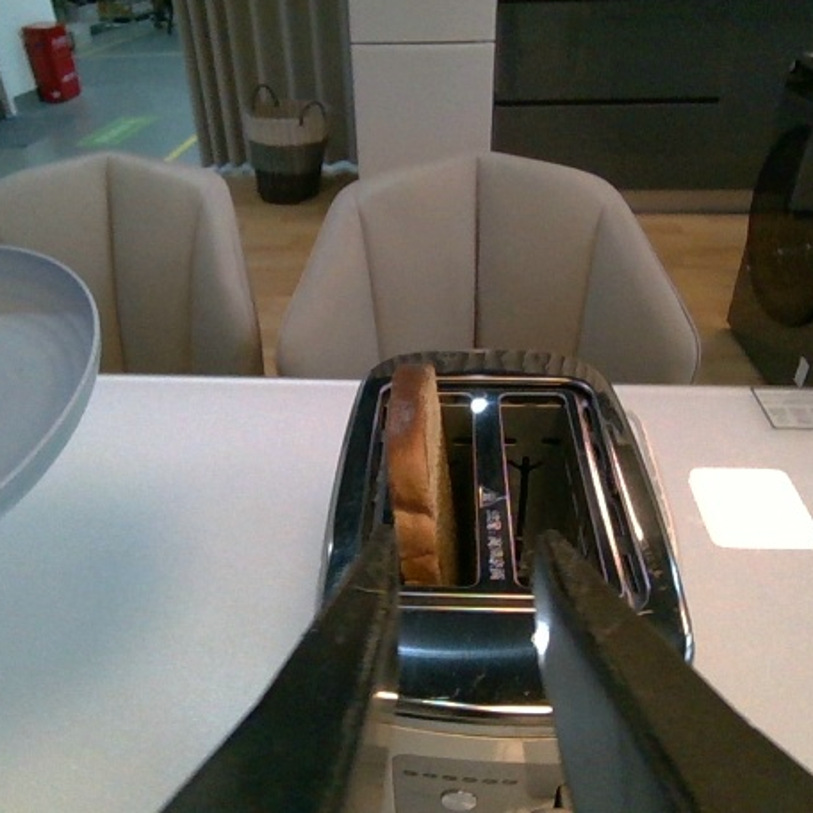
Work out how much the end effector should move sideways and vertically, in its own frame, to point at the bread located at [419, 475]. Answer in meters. 0.003 meters left, then 0.117 meters down.
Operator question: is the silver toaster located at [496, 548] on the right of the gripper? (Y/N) Y.
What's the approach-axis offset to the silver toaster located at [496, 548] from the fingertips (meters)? Approx. 0.162 meters.
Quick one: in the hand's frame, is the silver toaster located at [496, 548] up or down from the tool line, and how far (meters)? 0.147 meters down.
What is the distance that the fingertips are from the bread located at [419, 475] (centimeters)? Approx. 21.1 centimeters.
